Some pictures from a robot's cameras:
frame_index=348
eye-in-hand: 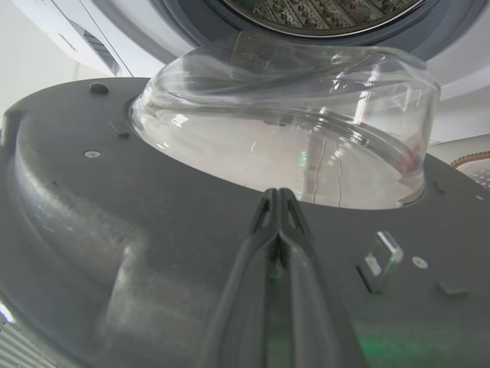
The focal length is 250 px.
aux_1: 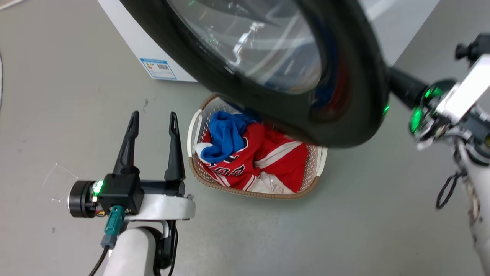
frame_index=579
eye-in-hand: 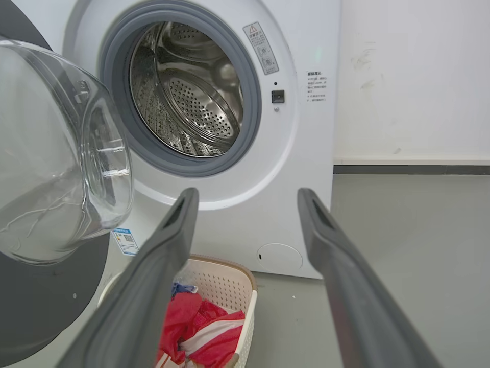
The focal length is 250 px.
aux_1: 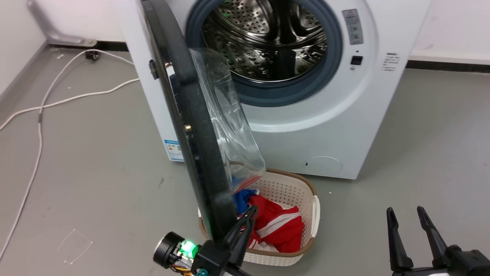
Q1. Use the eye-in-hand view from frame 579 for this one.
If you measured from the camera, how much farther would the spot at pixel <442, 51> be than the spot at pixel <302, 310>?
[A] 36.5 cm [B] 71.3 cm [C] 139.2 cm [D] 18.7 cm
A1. D

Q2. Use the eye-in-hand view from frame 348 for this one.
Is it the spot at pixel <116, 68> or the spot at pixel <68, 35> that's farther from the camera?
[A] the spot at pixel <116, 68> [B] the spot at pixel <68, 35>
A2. A

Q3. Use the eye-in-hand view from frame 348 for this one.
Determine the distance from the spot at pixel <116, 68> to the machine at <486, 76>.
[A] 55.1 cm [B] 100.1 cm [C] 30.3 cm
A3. A

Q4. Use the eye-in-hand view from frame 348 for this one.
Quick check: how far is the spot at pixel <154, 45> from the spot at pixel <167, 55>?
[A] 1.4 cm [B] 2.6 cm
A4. B

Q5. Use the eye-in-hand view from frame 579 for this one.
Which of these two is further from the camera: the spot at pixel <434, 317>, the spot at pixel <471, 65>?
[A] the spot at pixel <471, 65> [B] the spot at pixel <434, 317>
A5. A

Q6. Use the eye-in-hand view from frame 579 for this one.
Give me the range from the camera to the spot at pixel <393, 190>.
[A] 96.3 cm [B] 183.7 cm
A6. A

